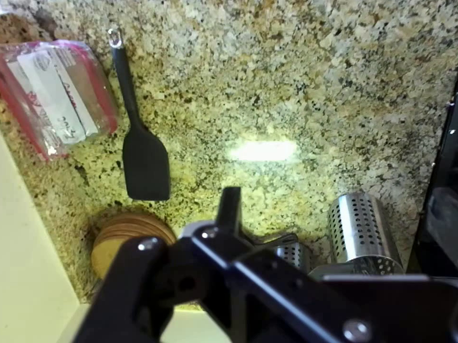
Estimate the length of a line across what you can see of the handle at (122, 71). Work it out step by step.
Real size ~ 17.4 cm
Edge pixels: (112, 28), (136, 126)
Size in the image = sqrt((136 - 112)**2 + (126 - 28)**2) = 101 px
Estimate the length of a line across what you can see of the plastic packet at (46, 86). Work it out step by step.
Real size ~ 16.4 cm
Edge pixels: (10, 110), (93, 55)
Size in the image = sqrt((93 - 10)**2 + (110 - 55)**2) = 100 px
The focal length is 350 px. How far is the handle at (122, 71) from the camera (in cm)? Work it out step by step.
Depth = focal length * real size / size in the image = 350 * 17.4 / 101 = 60.3 cm
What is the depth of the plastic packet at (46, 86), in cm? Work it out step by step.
Depth = focal length * real size / size in the image = 350 * 16.4 / 100 = 57.4 cm
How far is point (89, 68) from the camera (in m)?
0.598
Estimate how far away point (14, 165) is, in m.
0.628
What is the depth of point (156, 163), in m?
0.715
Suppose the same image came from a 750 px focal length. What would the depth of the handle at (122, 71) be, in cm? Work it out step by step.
Depth = focal length * real size / size in the image = 750 * 17.4 / 101 = 129.2 cm
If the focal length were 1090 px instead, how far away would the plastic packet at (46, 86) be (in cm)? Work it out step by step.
Depth = focal length * real size / size in the image = 1090 * 16.4 / 100 = 178.8 cm
